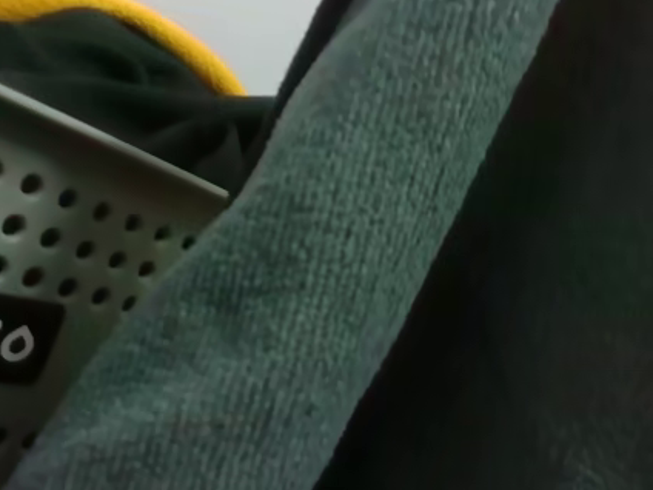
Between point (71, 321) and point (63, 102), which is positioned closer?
point (71, 321)

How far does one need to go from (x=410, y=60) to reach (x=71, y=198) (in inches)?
5.52

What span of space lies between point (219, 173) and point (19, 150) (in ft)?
0.222

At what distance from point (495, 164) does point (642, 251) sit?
0.077 ft

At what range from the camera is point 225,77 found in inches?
17.68

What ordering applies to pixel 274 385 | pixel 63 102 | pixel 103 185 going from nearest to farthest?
pixel 274 385 → pixel 103 185 → pixel 63 102

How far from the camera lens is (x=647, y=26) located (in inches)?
4.94

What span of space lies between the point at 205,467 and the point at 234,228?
28 mm

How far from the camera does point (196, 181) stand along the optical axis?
0.813ft

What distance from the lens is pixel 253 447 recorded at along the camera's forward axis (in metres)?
0.108

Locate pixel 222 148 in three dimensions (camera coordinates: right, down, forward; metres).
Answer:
(-0.030, -0.028, 0.276)

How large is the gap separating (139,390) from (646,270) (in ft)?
0.219

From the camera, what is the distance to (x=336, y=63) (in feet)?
0.376

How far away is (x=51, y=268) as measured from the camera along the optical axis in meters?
0.233

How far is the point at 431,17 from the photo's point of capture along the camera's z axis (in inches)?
4.35

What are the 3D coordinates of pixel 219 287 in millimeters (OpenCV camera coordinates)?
(-13, 5, 111)

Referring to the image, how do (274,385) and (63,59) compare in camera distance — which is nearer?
(274,385)

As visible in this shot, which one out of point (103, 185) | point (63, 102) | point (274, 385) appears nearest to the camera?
point (274, 385)

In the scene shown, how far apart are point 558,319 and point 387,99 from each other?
0.131 feet

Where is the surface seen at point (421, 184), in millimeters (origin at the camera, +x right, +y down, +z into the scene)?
(11, -7, 111)

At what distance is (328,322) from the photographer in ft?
0.357

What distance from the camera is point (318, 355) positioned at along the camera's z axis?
109 mm
